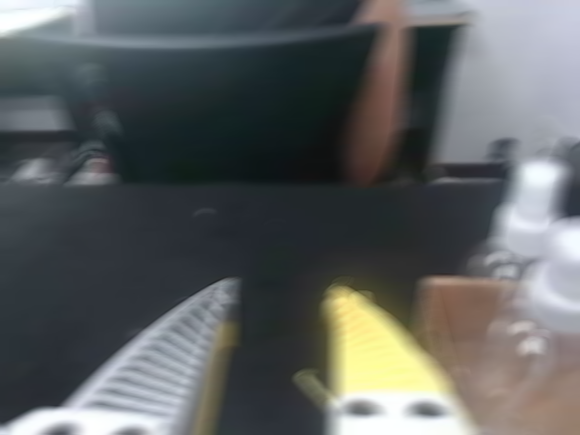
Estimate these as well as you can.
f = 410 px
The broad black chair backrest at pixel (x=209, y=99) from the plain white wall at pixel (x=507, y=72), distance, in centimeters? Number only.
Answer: 144.8
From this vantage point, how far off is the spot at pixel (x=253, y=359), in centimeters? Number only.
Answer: 27.3
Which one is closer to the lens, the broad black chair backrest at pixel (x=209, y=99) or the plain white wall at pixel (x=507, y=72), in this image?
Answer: broad black chair backrest
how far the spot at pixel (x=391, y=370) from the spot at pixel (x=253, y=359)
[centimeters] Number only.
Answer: 19.7
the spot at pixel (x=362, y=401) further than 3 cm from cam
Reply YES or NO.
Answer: YES.
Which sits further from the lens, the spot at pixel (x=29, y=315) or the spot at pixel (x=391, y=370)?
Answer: spot at pixel (x=29, y=315)
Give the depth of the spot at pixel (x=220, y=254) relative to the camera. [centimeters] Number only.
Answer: 36.3
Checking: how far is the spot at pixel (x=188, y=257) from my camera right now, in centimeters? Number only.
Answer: 36.1
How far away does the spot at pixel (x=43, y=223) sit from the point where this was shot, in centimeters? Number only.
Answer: 41.6
